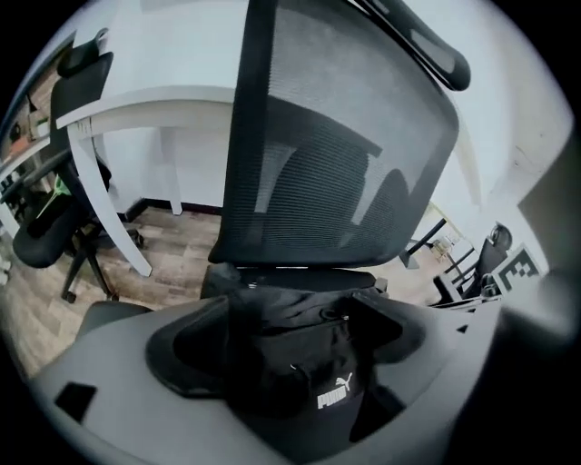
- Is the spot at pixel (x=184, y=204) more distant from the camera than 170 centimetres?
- Nope
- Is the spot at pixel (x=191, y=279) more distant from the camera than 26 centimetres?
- Yep
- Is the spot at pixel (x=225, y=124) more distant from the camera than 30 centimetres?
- Yep
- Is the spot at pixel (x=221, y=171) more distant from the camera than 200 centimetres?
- Nope
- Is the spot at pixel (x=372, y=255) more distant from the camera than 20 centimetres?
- Yep
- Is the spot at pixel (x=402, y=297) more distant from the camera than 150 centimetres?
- Nope
